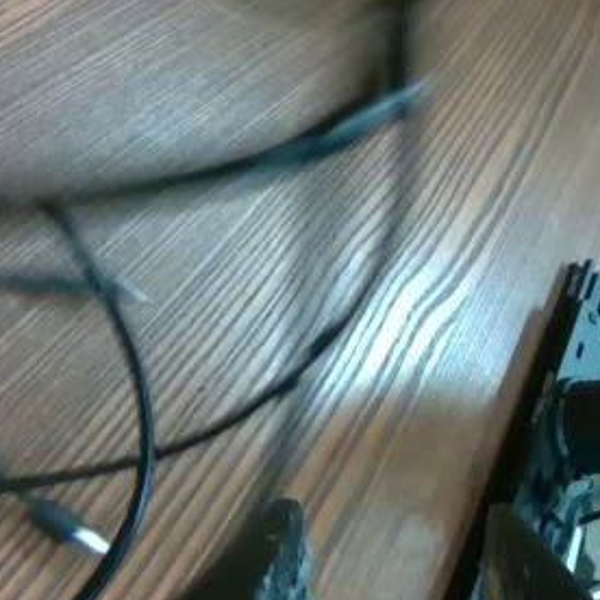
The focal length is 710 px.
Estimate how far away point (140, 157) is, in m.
0.315
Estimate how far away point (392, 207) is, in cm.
43.2
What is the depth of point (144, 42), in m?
0.327
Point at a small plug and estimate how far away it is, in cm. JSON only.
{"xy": [51, 516], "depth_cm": 26.0}
